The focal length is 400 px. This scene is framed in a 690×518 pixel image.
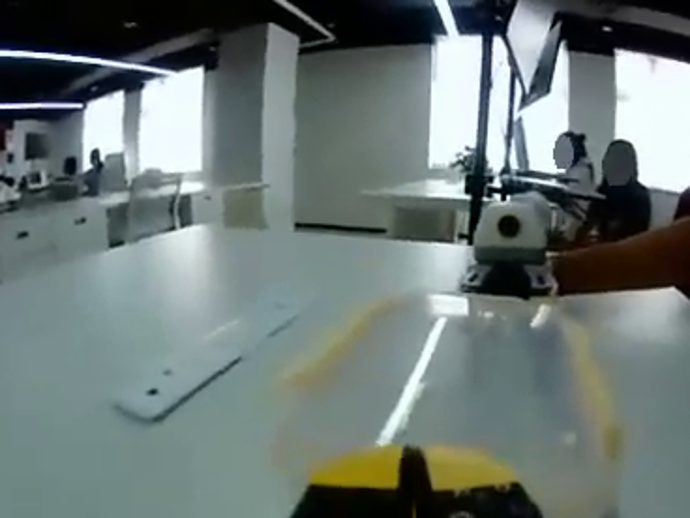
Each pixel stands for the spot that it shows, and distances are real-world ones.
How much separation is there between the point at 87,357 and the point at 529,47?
1.241 meters

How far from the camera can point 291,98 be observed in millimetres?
4761

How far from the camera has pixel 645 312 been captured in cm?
43.2

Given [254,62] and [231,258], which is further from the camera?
[254,62]

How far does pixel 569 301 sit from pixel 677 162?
523.1 cm

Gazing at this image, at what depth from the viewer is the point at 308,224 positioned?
572.0 centimetres

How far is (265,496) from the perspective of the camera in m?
0.196

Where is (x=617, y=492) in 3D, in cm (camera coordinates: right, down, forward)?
(15.7, 14.3, 16.4)

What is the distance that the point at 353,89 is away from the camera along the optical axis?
511.6 centimetres

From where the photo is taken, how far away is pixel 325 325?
1.450ft

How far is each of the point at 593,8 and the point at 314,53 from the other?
150.18 inches

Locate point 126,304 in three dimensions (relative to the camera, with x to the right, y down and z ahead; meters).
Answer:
(-0.309, 0.062, 0.491)

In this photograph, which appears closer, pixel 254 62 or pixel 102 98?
pixel 254 62

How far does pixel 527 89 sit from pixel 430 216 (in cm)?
138.5

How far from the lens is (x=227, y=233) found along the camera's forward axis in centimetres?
101.4

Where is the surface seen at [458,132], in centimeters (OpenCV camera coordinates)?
(142.0, -163.8, 474.1)

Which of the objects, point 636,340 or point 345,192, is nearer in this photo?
point 636,340

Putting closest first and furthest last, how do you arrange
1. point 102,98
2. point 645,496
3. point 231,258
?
point 645,496
point 231,258
point 102,98

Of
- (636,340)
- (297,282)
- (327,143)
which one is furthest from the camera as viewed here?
(327,143)

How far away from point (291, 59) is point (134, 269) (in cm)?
471.1

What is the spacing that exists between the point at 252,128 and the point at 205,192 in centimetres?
166.9

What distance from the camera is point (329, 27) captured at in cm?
464.4

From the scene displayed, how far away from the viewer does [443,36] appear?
14.920 feet
